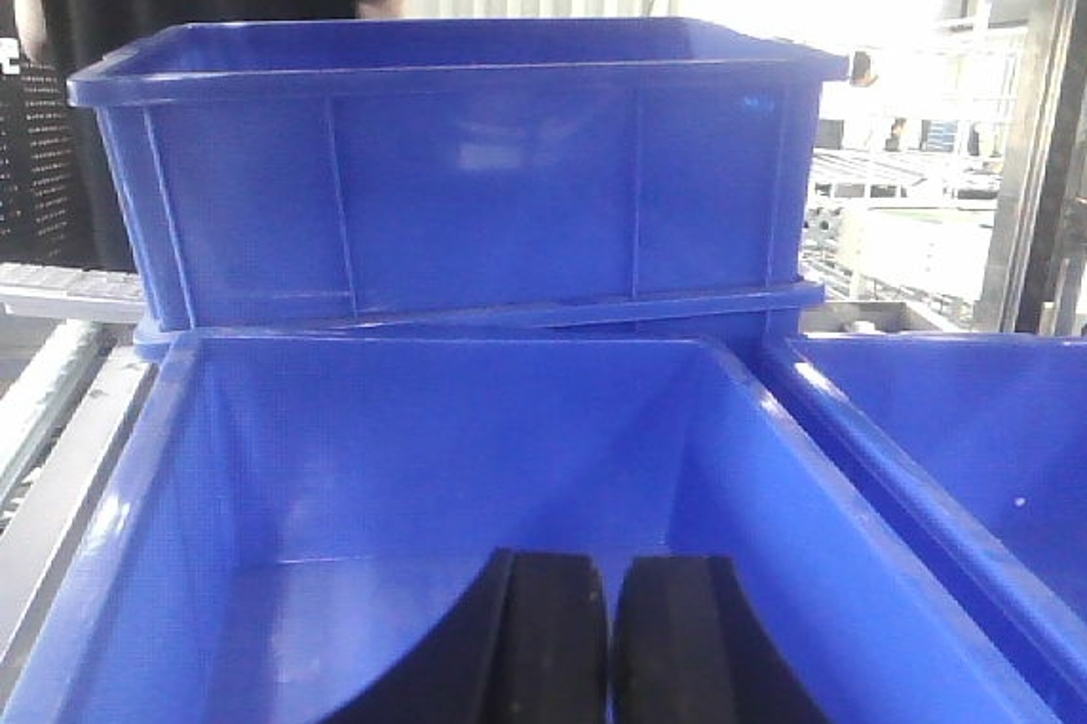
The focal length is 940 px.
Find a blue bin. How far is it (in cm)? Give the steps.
Position in the image: (335, 171)
Opposite edges: (120, 181), (812, 140)
Apparent span = √((812 − 120)² + (181 − 140)²) = 693 px
True span ≈ 42.6 cm
Depth = focal length × true span ÷ apparent span = 940 × 42.6 ÷ 693 = 57.8 cm
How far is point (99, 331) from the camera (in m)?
0.951
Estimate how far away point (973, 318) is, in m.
1.070
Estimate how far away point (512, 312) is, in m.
0.623
